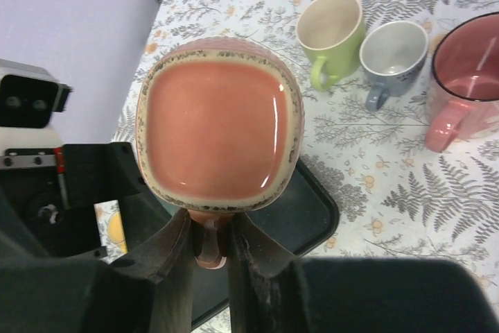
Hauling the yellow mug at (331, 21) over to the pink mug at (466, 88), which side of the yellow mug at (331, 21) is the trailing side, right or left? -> left
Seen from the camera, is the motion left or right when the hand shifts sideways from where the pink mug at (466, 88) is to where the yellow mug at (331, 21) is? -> left
